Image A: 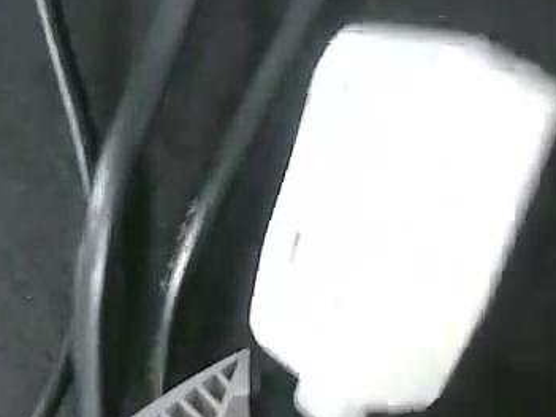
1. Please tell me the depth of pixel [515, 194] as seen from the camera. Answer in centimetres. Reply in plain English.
It's roughly 11.0cm from the lens.
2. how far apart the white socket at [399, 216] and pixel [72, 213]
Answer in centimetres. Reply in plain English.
Just about 5.7cm.
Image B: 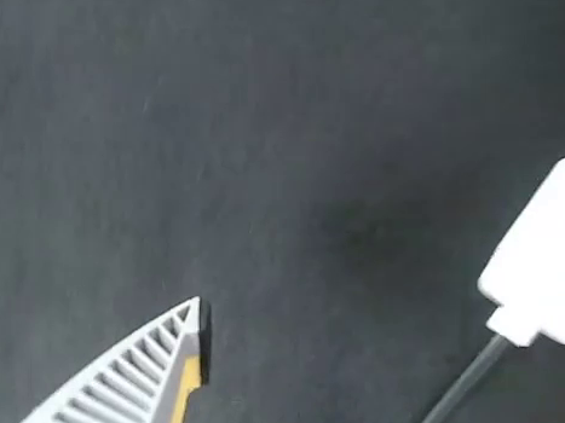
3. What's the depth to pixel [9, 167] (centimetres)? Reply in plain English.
Estimated at 18.4cm.
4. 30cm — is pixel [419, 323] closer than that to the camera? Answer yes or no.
yes
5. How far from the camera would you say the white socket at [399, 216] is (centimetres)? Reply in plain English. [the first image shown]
Roughly 11.0cm.
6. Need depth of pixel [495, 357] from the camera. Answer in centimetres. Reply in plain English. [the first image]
Its depth is about 11.6cm.
